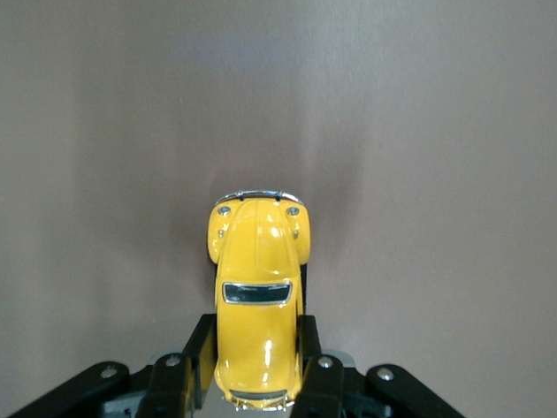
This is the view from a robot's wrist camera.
Input: Estimate how far from the lens pixel <475, 86> is. Use a full sentence.
Output: The depth of pixel <475, 86> is 16.1cm.
Input: Estimate the true distance between pixel <293, 137> and pixel <238, 140>. Use a full sentence.
Output: From pixel <293, 137> to pixel <238, 140> it is 2.6cm.
Input: Is pixel <316, 391> farther from the camera than pixel <238, 140>, or is it the other way around? Use a full sentence.
Output: Of pixel <316, 391> and pixel <238, 140>, the one farther from the camera is pixel <238, 140>.
Input: Depth to pixel <330, 65>, please. Use a full sentence.
Output: Pixel <330, 65> has a depth from the camera of 15.8cm.
Input: More than 6cm between the camera and pixel <258, 374>? Reply YES or NO.
Output: YES
Input: Is distance camera to pixel <513, 230> smaller than 30cm? Reply YES or NO.
Output: YES
